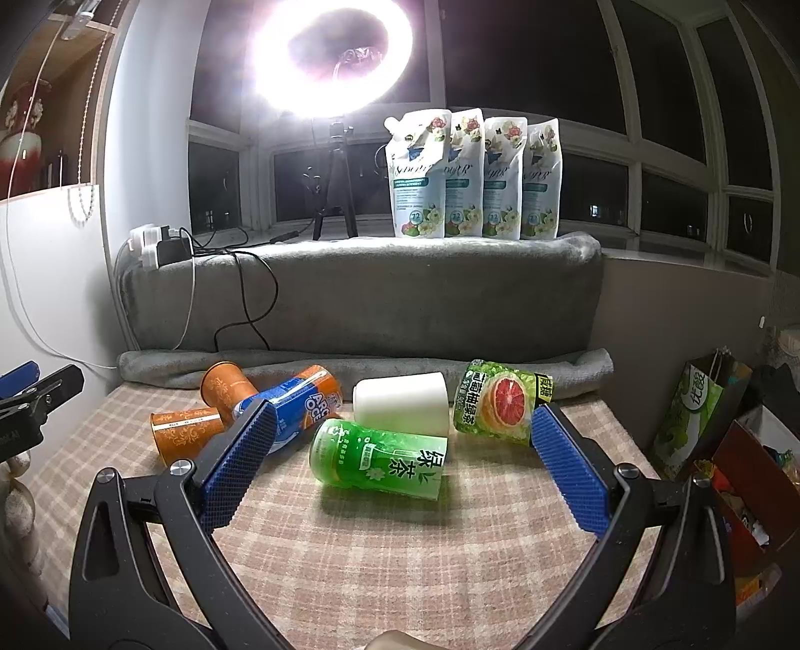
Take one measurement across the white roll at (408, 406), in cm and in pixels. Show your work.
Actual size: about 9.5 cm
Edge pixels: (353, 411), (448, 404)
Size in pixels = sqrt((448 - 353)^2 + (411 - 404)^2) = 95 px
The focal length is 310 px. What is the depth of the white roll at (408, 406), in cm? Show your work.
Distance = focal length * actual size / size in pixels = 310 * 9.5 / 95 = 31.0 cm
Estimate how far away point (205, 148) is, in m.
0.742
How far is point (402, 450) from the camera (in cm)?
23.8
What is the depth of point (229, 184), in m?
0.951
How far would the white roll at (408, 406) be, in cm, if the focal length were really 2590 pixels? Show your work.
Distance = focal length * actual size / size in pixels = 2590 * 9.5 / 95 = 259.0 cm
